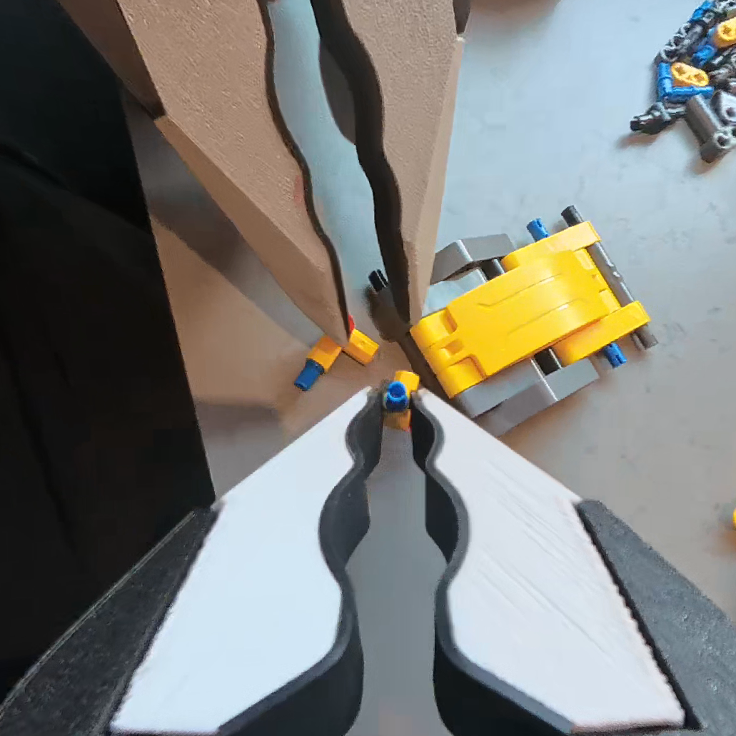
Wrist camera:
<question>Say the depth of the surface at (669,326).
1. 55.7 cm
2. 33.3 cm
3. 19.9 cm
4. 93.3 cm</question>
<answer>3</answer>
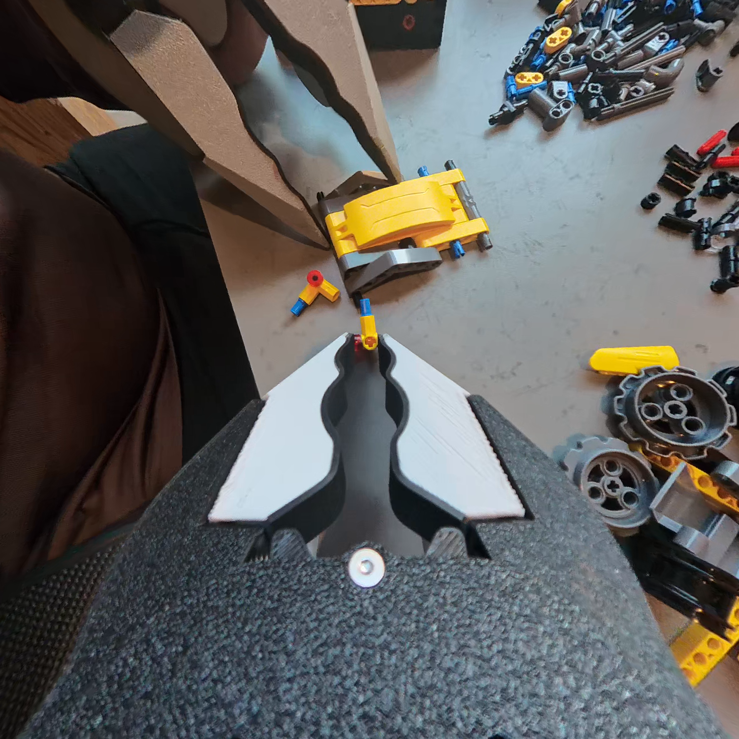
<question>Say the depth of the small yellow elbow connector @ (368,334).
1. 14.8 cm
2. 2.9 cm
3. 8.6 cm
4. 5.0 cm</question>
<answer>1</answer>
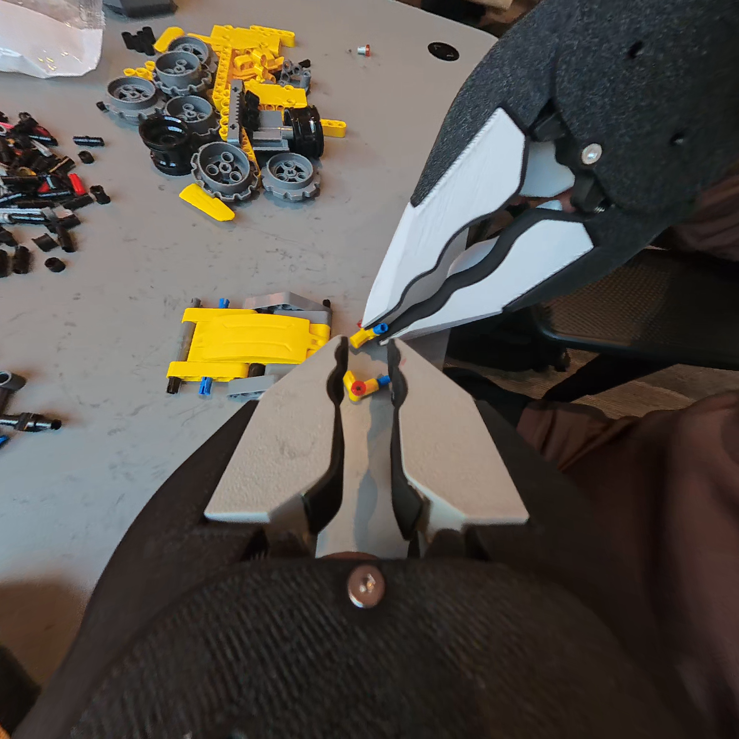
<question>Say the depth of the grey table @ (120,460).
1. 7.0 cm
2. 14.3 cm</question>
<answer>2</answer>
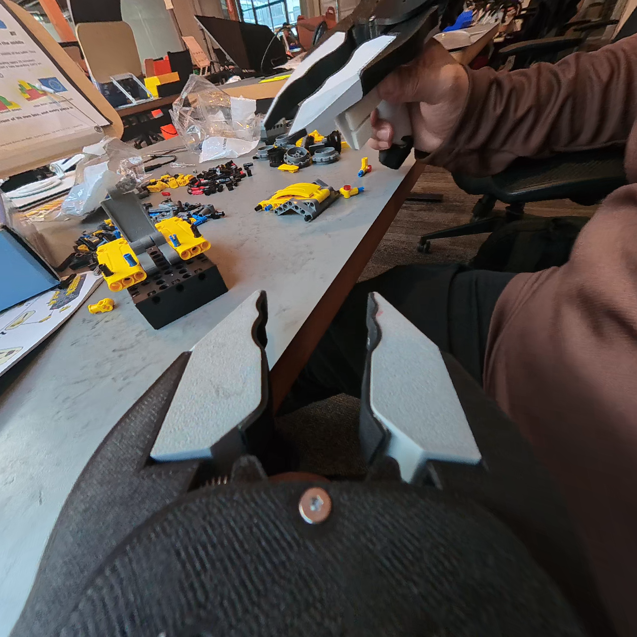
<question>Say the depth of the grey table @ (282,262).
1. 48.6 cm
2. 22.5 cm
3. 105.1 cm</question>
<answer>2</answer>
